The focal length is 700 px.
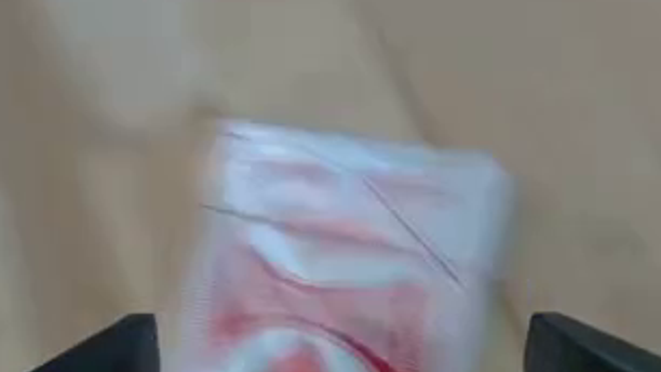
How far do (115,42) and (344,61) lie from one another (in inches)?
2.86

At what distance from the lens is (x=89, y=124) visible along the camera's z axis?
20.5 cm

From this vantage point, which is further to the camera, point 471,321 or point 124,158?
point 124,158

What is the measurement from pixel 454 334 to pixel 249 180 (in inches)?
2.30

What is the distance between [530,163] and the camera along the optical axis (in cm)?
16.1

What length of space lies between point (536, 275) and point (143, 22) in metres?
0.130

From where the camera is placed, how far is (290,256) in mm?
159

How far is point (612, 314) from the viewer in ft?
0.493

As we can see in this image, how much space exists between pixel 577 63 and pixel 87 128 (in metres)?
0.135

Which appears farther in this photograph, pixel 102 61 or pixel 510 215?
pixel 102 61

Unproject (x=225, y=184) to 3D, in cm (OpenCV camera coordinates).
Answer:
(-2.5, 0.0, 16.7)

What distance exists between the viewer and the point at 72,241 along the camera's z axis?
0.656 feet

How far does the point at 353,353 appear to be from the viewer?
15.1cm

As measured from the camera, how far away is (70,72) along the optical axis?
210 mm

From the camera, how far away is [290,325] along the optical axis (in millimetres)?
156

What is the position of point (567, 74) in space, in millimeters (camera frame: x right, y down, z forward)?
(53, -25, 162)

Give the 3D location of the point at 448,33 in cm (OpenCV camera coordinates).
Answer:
(2.8, -3.6, 17.3)

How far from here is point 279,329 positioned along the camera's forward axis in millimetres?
156

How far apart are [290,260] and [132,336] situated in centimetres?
6.8
